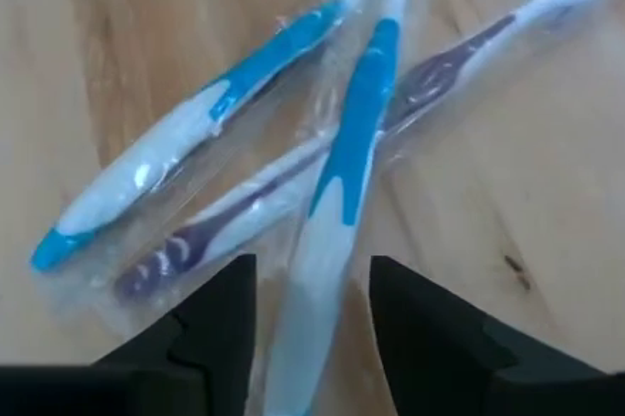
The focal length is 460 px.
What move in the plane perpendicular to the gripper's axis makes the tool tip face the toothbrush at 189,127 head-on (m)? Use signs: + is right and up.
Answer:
(-0.034, 0.028)
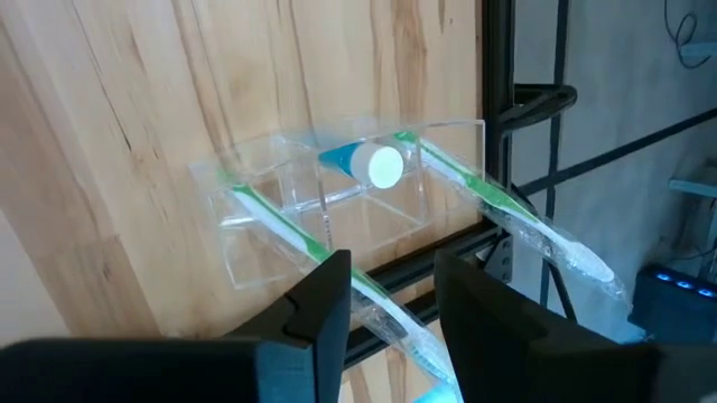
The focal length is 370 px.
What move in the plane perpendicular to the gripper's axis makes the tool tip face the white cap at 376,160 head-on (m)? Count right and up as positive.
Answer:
(-0.001, 0.010)
